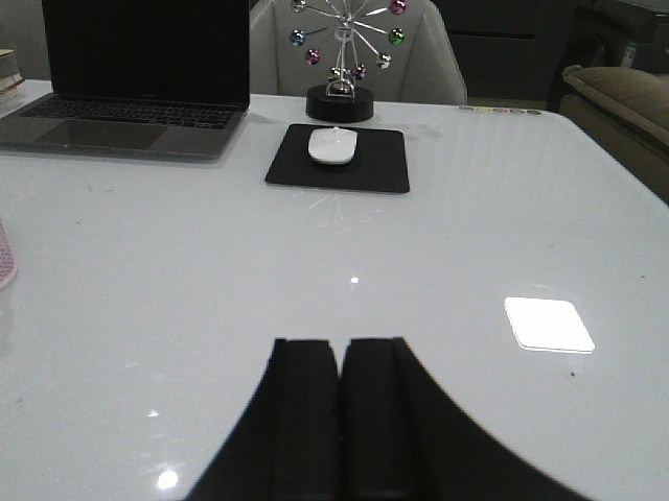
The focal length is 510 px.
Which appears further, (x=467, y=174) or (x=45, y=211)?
(x=467, y=174)

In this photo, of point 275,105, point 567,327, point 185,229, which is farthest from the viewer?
point 275,105

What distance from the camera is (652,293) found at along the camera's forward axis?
0.428 m

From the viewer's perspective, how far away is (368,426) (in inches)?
3.46

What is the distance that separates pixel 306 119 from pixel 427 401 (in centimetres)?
71.9

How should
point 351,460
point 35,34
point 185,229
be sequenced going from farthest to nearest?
1. point 35,34
2. point 185,229
3. point 351,460

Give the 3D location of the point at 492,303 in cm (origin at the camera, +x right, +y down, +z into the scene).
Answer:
(12.7, 5.1, 40.6)

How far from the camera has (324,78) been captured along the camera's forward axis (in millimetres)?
1035

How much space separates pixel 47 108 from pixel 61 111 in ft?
0.077

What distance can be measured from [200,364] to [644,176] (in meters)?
1.188

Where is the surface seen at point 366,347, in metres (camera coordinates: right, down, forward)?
(0.008, 0.024, 0.112)

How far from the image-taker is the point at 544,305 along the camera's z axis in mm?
407

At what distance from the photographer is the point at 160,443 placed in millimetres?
283

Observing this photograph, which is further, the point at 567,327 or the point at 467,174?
the point at 467,174

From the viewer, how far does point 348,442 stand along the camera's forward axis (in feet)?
0.279

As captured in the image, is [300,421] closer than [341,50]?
Yes

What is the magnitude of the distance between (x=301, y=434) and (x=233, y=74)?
29.70 inches

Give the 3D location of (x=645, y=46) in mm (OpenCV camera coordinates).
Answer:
(953, -584, 1573)

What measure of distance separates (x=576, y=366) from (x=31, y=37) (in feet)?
4.002

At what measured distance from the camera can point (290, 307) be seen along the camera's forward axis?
1.276 ft

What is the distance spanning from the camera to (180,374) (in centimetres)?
32.6

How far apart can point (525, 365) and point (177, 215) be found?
0.337m

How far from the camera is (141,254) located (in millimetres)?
441
